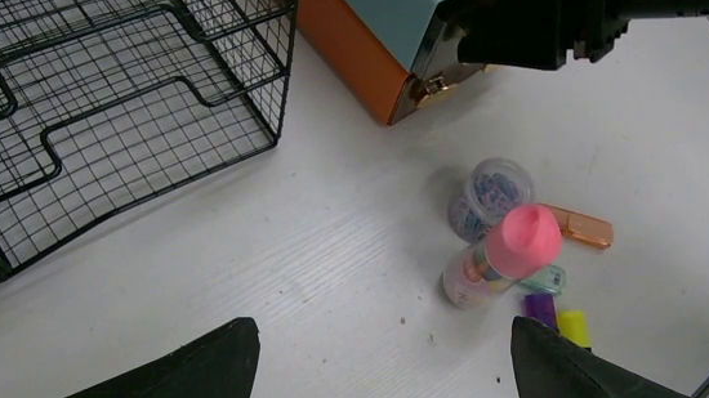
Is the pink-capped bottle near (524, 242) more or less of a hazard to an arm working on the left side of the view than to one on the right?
less
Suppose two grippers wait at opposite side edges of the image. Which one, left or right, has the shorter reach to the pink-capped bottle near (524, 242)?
right
